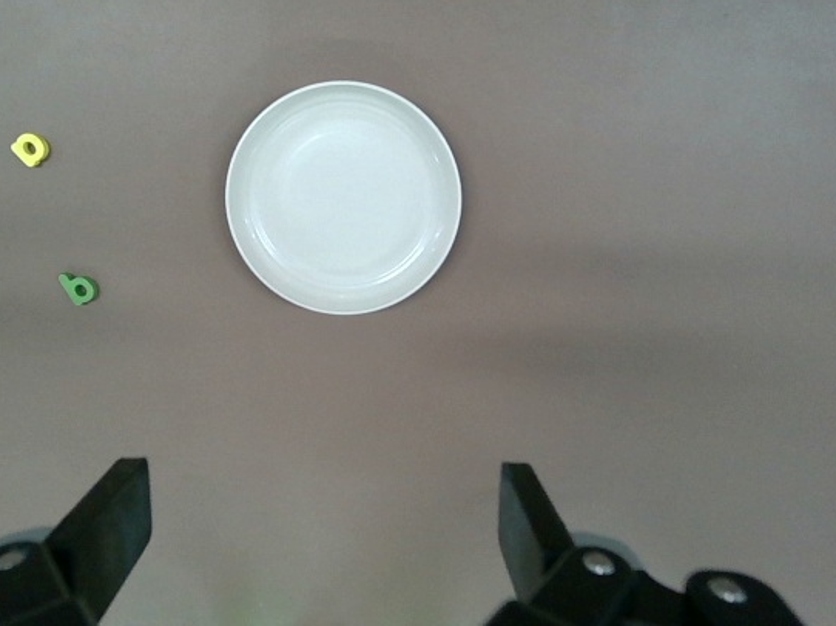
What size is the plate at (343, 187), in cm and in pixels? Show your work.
Physical span: about 19.7 cm
Edges: (225, 198), (460, 198)
Apparent span = 460 - 225 = 235 px
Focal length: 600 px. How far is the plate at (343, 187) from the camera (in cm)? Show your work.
Distance = focal length * physical span / apparent span = 600 * 19.7 / 235 = 50.3 cm
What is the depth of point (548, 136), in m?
0.51
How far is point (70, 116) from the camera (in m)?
0.51
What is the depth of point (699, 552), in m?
0.61
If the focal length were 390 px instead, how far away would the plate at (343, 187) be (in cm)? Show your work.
Distance = focal length * physical span / apparent span = 390 * 19.7 / 235 = 32.7 cm
